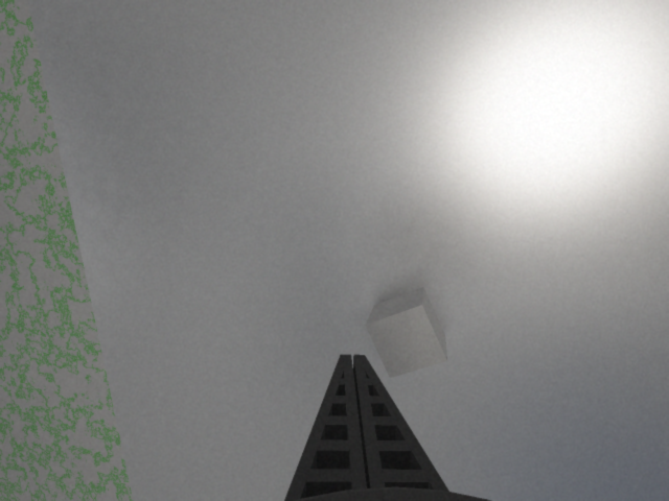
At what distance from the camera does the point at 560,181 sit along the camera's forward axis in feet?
0.785

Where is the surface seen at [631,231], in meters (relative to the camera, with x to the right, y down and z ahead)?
(0.185, -0.012, 0.235)

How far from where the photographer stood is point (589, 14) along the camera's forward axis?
21.9 centimetres

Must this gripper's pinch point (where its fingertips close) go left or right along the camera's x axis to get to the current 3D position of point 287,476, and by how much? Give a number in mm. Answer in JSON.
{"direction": "left", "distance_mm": 48}

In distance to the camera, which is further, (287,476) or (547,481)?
(287,476)

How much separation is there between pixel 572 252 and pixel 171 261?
0.304 metres

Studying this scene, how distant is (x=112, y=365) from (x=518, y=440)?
36.1cm

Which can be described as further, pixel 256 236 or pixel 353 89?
pixel 256 236

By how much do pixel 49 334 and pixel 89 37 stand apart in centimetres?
174.2

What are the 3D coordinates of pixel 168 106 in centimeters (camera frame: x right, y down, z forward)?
(-13.0, -11.3, 29.7)

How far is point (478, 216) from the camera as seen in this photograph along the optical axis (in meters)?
0.256

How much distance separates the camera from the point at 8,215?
5.050ft

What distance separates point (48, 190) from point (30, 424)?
3.676ft

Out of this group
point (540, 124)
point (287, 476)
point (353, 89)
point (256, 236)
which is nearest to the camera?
point (540, 124)

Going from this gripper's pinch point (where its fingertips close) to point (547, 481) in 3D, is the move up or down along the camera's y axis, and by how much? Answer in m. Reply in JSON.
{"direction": "down", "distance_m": 0.128}

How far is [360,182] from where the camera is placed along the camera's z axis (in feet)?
0.889

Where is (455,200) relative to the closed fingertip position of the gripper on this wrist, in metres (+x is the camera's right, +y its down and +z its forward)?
(0.076, -0.077, 0.116)

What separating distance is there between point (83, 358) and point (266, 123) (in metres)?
1.742

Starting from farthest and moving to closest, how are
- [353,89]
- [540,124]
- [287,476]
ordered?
[287,476] > [353,89] > [540,124]

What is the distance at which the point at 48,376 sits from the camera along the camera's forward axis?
1662 millimetres

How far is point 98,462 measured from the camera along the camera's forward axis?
1689mm

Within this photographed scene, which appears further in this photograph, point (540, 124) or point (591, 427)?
point (591, 427)

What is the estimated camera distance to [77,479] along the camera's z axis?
174.5cm

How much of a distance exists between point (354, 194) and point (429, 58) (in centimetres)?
10.0

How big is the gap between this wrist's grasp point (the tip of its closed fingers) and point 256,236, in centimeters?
18.1

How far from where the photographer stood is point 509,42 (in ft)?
0.761

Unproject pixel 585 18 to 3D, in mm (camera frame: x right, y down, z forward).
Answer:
(147, -136, 220)
